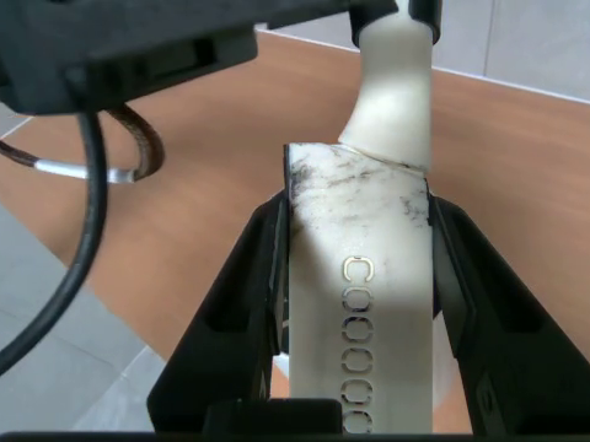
Give me the range from the camera to the white knife near 361,246.
A) 0.191m
B) 0.115m
-> B)
What's the camera depth reading for the surface at 400,327?
A) 0.026m
B) 0.114m
C) 0.055m
D) 0.236m
-> B)
Estimate depth: the surface at 398,407.
A) 0.113m
B) 0.209m
-> A)
the depth at the surface at 127,376?
A) 0.737m
B) 1.376m
-> B)
what depth is the surface at 567,163 at
A) 0.897m
B) 0.492m
C) 0.270m
D) 0.148m
-> B)
